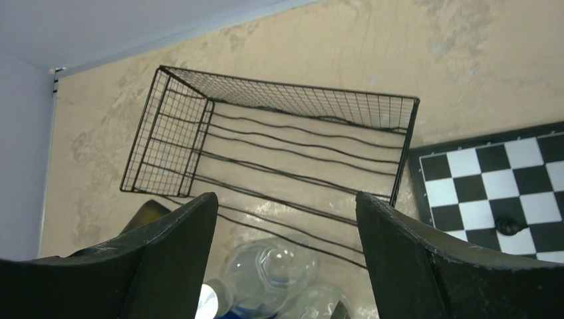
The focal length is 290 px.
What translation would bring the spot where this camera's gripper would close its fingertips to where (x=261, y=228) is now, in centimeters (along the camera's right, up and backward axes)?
(-4.2, -8.5, -34.8)

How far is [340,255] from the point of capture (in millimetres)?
447

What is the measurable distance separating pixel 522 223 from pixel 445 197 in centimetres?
9.2

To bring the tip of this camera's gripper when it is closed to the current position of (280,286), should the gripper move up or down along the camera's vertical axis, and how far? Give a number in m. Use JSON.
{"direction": "down", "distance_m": 0.125}

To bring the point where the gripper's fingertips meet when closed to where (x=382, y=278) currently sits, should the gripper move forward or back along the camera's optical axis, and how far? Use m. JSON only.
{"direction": "back", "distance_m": 0.031}

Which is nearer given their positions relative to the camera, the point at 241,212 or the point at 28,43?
the point at 241,212

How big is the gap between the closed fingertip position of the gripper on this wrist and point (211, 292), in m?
0.145

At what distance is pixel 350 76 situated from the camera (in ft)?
1.604

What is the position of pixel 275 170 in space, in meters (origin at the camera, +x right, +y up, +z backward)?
(-0.021, -0.012, -0.504)

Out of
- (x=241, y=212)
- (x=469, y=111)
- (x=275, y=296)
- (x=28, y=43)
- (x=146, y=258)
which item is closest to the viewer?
(x=146, y=258)

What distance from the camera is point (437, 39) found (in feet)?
1.489

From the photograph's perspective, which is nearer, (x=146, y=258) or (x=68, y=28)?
(x=146, y=258)

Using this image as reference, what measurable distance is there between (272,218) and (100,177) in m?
0.424

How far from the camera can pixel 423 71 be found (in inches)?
17.80

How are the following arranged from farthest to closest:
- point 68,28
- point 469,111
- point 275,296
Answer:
point 68,28, point 469,111, point 275,296

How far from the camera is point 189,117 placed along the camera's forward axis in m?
0.585

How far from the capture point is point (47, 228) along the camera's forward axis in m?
0.668

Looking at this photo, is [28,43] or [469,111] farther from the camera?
[28,43]

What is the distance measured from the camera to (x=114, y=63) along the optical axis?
68.7 cm

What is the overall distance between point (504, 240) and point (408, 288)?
0.362 meters

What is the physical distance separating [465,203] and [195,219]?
389mm

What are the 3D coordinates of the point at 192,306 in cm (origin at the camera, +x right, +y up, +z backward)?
(-3.3, -5.0, -10.0)

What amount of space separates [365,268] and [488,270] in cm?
40.1

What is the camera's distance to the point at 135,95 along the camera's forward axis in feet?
2.119

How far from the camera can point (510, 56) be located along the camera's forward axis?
41.6 cm

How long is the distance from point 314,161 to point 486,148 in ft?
0.808

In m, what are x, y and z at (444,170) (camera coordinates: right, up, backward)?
(0.219, -0.010, -0.401)
